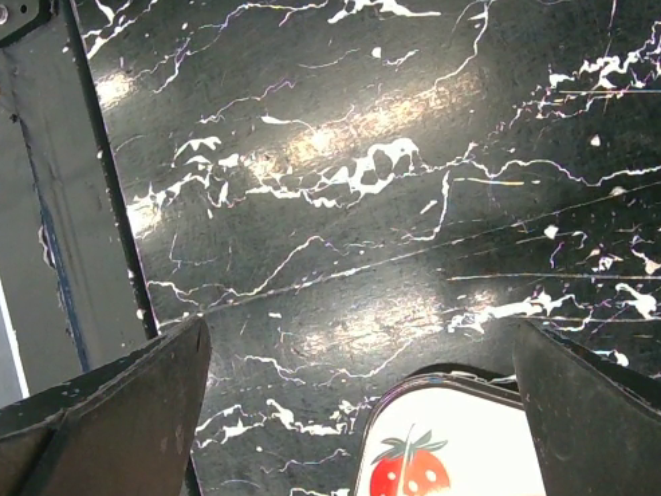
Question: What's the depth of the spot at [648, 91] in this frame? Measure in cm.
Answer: The camera is 24.1 centimeters from the spot at [648, 91].

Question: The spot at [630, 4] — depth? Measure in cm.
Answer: About 24.4 centimeters from the camera.

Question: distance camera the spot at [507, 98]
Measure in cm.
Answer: Somewhere near 26.7 centimeters.

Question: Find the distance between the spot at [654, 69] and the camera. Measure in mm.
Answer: 240 millimeters, roughly.

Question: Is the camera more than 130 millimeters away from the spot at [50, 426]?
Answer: No

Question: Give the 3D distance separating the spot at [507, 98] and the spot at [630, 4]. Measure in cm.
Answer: Just about 7.0 centimeters.

